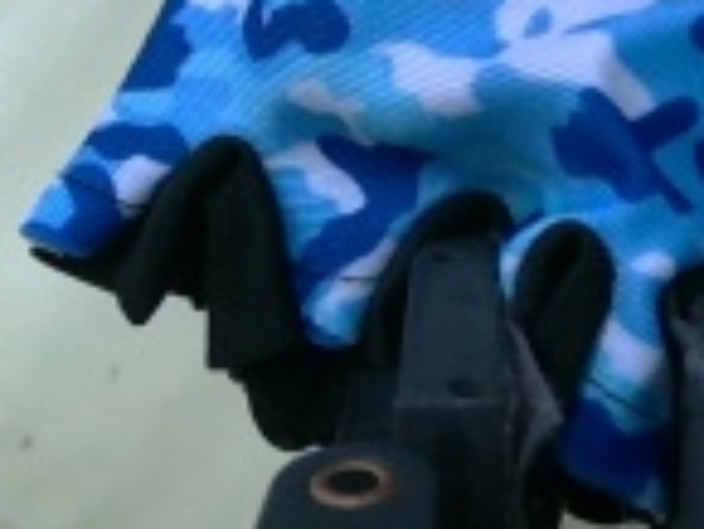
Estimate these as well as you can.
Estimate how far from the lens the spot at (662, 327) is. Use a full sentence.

In camera coordinates, the spot at (662, 327) has a depth of 8.5cm.

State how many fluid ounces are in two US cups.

There are 16 US fluid ounces in two US cups.

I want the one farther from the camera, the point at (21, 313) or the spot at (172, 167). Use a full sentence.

Of the point at (21, 313) and the spot at (172, 167), the one farther from the camera is the point at (21, 313).

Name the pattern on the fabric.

Blue and white camouflage

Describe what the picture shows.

A piece of blue and white camouflage fabric with black edging lies on a pale surface, with dark gripper parts at the bottom of the view.

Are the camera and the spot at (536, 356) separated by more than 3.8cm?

yep

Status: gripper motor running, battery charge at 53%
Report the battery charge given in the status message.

53%

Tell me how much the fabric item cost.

Can't tell from the photo

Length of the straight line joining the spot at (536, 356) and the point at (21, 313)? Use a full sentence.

From the spot at (536, 356) to the point at (21, 313) it is 17.5cm.

